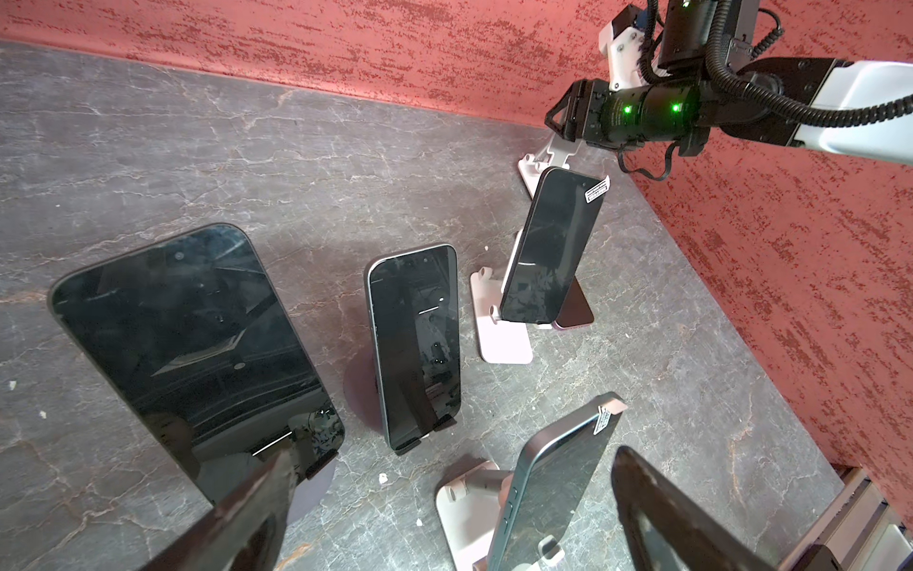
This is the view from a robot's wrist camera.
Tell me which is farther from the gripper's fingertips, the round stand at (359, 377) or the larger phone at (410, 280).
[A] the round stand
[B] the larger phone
A
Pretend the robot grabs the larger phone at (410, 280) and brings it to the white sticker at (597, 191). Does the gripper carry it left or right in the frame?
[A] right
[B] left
A
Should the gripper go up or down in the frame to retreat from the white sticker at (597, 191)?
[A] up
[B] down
B
